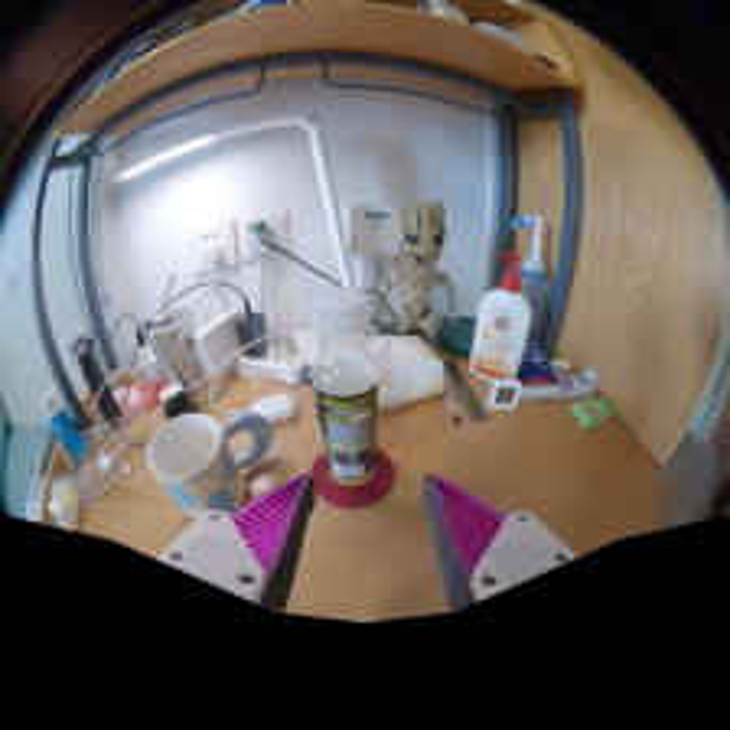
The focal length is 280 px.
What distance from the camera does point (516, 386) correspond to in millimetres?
336

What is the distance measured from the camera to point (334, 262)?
0.482 meters

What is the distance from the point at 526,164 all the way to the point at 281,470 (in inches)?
26.03

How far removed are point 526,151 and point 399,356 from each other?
0.494 m

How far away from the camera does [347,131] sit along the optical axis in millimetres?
365

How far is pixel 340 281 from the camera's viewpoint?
50.3cm

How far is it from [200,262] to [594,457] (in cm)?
67.6

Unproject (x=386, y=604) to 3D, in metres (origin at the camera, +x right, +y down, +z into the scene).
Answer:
(0.016, 0.195, 0.165)

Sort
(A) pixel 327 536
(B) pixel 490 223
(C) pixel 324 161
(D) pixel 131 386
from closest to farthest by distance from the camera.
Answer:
1. (A) pixel 327 536
2. (C) pixel 324 161
3. (D) pixel 131 386
4. (B) pixel 490 223

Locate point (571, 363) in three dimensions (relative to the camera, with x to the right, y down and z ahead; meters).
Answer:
(0.366, 0.000, 0.411)

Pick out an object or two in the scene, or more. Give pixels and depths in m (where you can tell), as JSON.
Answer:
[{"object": "wooden table", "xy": [620, 474]}, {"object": "clear glass", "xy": [343, 334]}, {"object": "red coaster", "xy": [356, 496], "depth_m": 0.255}, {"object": "white soap bottle", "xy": [500, 327], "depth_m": 0.352}, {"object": "figurine", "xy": [412, 272], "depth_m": 0.386}, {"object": "wire rack", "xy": [180, 343]}]

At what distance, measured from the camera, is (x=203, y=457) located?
0.251 metres

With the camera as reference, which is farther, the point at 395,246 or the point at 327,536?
the point at 395,246

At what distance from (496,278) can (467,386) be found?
0.294m

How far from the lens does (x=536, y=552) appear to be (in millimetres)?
62

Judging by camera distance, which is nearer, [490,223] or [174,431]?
[174,431]

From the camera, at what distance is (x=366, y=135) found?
1.232ft

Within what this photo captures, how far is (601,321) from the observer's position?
32.9 centimetres
